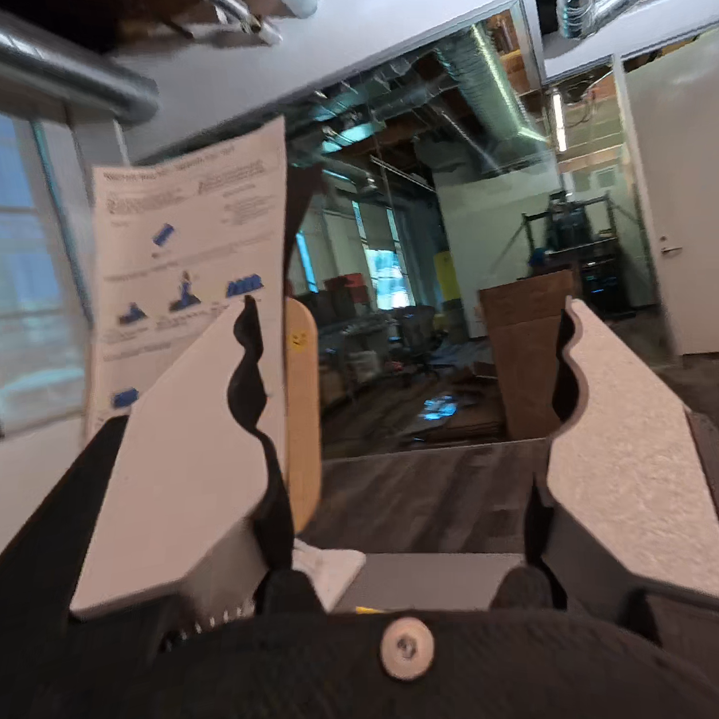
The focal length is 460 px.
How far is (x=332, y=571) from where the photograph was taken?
58.9 cm

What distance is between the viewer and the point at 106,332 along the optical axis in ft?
2.003

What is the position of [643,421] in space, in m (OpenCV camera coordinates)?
(0.053, 0.011, 0.080)

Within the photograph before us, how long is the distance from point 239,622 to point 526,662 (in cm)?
3.2

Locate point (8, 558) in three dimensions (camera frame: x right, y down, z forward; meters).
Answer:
(-0.047, 0.027, 0.072)

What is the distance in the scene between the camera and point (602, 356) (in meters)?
0.096

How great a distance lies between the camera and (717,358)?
3.258 m

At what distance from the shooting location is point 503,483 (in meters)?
2.282

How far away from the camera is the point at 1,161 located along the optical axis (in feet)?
10.426

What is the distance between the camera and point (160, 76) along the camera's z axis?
3.243 metres

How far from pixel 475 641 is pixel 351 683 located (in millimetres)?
14

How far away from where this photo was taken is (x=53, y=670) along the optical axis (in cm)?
5.9

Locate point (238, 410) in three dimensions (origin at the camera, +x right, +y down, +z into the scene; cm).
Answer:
(-2.3, 1.0, 9.6)

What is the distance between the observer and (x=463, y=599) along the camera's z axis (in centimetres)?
47.6

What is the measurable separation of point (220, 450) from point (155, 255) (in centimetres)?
57.3
